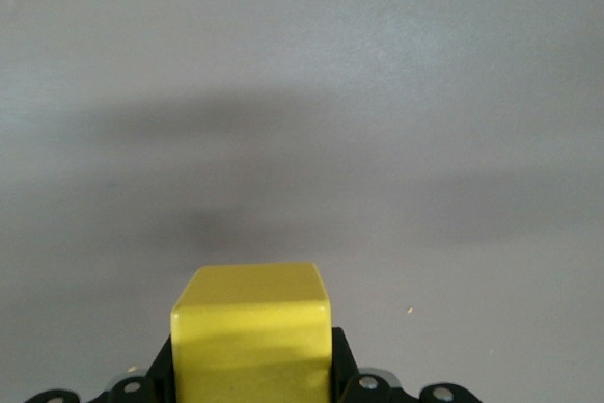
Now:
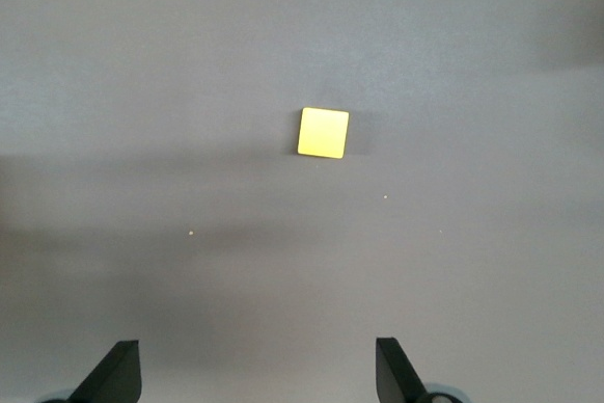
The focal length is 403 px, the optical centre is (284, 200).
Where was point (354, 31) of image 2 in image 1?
[351, 75]
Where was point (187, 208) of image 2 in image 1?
[121, 337]
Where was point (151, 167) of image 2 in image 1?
[61, 286]
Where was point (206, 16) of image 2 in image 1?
[115, 62]
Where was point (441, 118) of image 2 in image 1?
[489, 199]
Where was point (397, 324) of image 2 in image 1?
out of view
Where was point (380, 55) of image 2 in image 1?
[393, 110]
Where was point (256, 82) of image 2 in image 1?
[204, 159]
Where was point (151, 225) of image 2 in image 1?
[72, 362]
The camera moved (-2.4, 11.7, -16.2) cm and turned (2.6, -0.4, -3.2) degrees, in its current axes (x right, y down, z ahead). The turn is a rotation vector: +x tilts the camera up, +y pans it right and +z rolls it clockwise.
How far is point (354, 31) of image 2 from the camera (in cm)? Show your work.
Same point in image 1: (351, 75)
Lens distortion: small
Without the rotation = (351, 75) rotated by (-2.6, 0.4, 3.2) degrees = (359, 99)
Shift in y = 99 − 31 = 68 px
Pixels from centre = 99 − 200 = -101 px
Depth = (focal length × move down − pixels from centre × move ahead) / shift = (403 × 11.7 − (-101) × (-16.2)) / 68 = (4715.1 − 1636.2) / 68 = 3078.9 / 68 = 45.3 cm
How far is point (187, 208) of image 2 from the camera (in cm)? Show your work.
Same point in image 1: (121, 337)
Lens distortion: small
Without the rotation = (121, 337) rotated by (-2.6, 0.4, 3.2) degrees = (114, 348)
Shift in y = 348 − 208 = 140 px
Pixels from centre = 348 − 200 = 148 px
Depth = (focal length × move down − pixels from centre × move ahead) / shift = (403 × 11.7 − 148 × (-16.2)) / 140 = (4715.1 − (-2397.6)) / 140 = 7112.7 / 140 = 50.8 cm
